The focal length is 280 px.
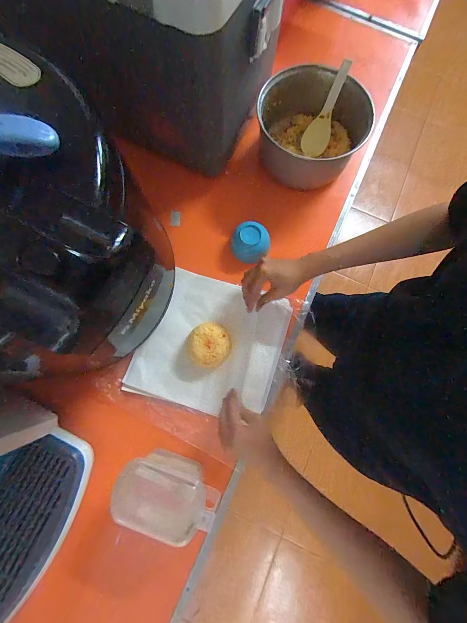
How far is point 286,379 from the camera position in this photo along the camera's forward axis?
0.552 meters

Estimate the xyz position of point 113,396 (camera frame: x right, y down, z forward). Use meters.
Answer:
(-0.229, 0.157, 0.556)

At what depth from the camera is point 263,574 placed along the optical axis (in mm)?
1222

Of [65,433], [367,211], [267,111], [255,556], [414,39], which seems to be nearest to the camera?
[65,433]

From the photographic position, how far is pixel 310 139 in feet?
1.968

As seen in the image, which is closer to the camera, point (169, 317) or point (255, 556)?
point (169, 317)

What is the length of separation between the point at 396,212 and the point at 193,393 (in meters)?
1.608

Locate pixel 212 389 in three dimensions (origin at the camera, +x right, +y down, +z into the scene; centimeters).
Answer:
(-4.0, 14.7, 55.5)

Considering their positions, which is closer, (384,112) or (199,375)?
(199,375)

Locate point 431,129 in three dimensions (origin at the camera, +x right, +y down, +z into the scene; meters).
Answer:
(1.080, -0.994, 1.366)

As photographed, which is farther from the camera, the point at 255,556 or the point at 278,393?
the point at 255,556

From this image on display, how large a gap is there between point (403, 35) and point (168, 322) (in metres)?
1.051

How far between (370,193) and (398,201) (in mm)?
185

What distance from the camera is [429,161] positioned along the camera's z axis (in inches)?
57.57

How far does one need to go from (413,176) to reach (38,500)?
200.7 cm

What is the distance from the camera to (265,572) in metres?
1.221

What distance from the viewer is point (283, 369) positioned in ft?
1.819

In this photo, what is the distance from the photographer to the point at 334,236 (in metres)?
0.610

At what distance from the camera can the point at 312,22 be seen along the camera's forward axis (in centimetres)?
66.3

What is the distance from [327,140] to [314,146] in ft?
0.100

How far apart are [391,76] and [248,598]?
1.874 m

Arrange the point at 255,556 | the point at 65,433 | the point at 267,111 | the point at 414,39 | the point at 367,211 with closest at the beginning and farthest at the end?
1. the point at 65,433
2. the point at 267,111
3. the point at 414,39
4. the point at 255,556
5. the point at 367,211

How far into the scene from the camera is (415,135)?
1.357 metres
